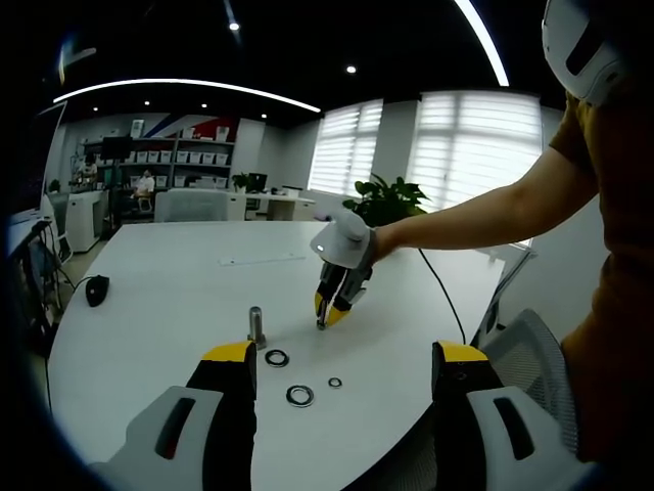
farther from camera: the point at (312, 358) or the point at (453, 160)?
the point at (453, 160)
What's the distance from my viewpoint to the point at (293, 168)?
about 526cm
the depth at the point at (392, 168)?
about 301cm
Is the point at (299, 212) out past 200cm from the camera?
yes
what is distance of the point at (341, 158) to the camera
about 398cm
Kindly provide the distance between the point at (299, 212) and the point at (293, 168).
about 218cm
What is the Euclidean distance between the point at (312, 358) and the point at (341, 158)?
about 418cm
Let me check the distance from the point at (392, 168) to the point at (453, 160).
about 95cm
